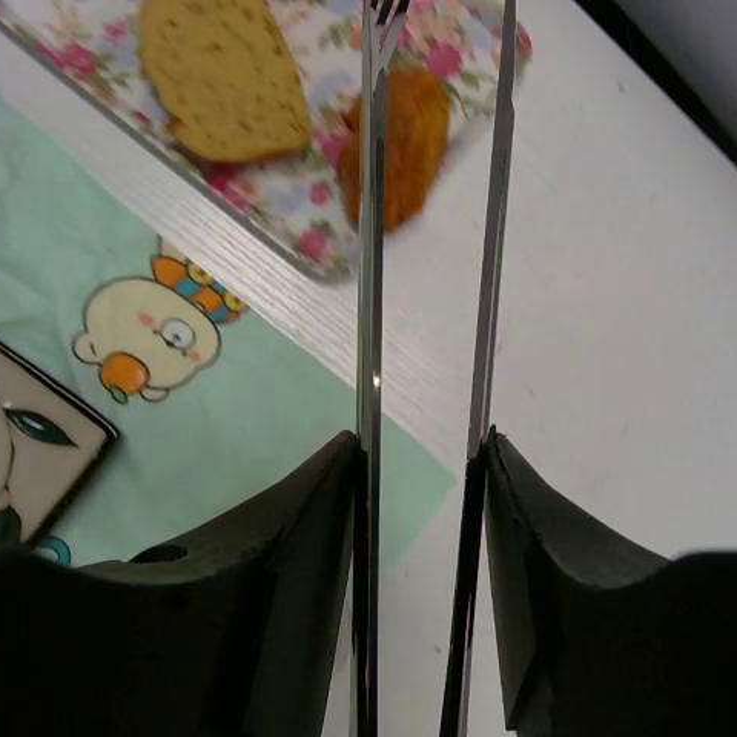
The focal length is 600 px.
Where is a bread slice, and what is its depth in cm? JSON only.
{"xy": [217, 57], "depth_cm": 32.6}
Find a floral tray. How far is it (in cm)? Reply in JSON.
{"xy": [86, 37], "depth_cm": 33.1}
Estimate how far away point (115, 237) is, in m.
0.333
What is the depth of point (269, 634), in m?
0.071
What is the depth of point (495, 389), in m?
0.387
